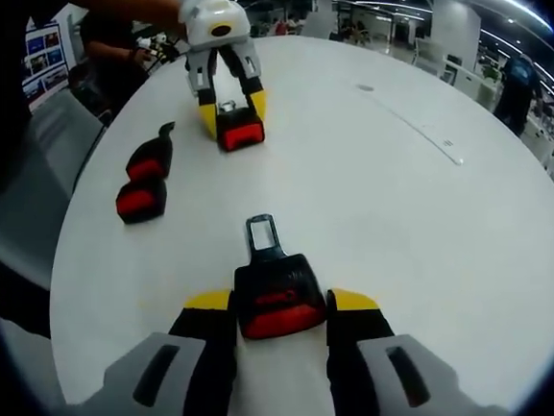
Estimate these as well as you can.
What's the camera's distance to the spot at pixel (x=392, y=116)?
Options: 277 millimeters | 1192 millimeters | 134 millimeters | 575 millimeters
277 millimeters

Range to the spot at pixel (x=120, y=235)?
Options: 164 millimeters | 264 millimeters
164 millimeters

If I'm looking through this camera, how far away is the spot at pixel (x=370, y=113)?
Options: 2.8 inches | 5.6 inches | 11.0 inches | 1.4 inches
11.0 inches

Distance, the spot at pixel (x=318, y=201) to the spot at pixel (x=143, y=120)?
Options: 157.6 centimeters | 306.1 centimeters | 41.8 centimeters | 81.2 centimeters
41.8 centimeters

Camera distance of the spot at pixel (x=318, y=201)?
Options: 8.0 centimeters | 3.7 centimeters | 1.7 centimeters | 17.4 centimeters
17.4 centimeters

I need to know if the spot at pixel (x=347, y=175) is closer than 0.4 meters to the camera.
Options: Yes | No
Yes

